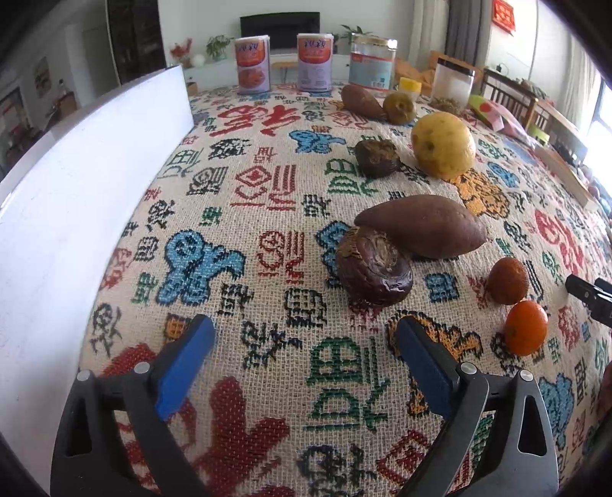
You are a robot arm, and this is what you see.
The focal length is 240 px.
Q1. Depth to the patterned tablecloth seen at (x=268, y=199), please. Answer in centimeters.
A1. About 17.5cm from the camera.

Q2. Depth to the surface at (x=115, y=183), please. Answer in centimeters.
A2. About 14.1cm from the camera.

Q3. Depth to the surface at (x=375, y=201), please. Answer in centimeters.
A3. About 17.4cm from the camera.

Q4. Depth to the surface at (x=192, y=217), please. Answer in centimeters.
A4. About 16.4cm from the camera.

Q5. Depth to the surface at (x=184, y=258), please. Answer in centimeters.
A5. About 14.2cm from the camera.

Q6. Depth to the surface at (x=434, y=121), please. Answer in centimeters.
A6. About 16.4cm from the camera.

